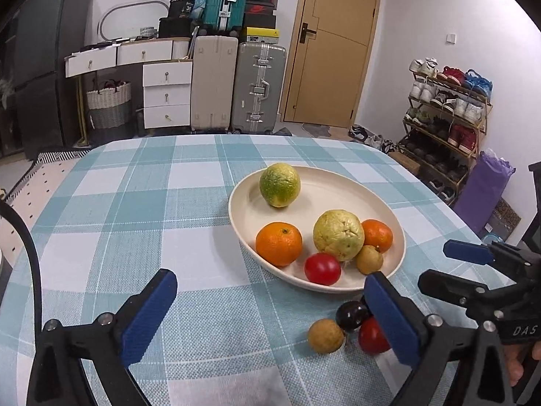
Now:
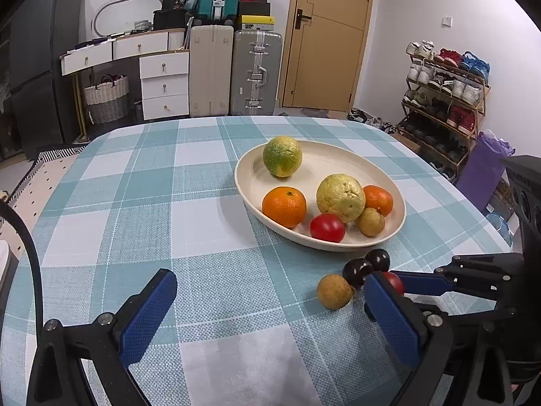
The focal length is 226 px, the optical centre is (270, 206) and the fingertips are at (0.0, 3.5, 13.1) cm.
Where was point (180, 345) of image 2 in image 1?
[168, 382]
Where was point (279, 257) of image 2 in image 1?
[271, 297]
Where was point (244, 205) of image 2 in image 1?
[237, 238]
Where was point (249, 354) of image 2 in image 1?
[236, 394]
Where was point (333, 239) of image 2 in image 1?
[328, 281]
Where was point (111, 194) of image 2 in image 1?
[102, 215]
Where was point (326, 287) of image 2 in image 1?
[317, 334]
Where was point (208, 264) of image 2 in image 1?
[197, 301]
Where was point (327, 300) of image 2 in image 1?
[317, 346]
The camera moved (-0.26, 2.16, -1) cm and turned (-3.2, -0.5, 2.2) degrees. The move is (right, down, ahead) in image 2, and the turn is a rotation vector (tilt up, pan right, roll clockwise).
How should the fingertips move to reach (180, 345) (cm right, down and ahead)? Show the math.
Match in image 1: (168, 382)
Lens distortion: too large to triangulate
Depth by eye ≈ 12.4 cm
Right of the camera ≈ -6.2 cm
Down from the camera ≈ 9.6 cm
Offset = (right, down, depth) − fingertips = (-6.2, 9.6, 12.4) − (0.0, 3.5, 13.1) = (-6.2, 6.1, -0.7) cm
Between the fingers? no
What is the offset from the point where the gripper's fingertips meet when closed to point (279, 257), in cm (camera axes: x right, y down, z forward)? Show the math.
Match in image 1: (271, 297)
Lens distortion: too large to triangulate
Depth by eye ≈ 19.7 cm
Right of the camera ≈ 0.8 cm
Down from the camera ≈ 4.6 cm
Offset = (right, down, depth) − fingertips = (0.8, 4.6, 19.7) − (0.0, 3.5, 13.1) = (0.8, 1.1, 6.6) cm
Between the fingers? no
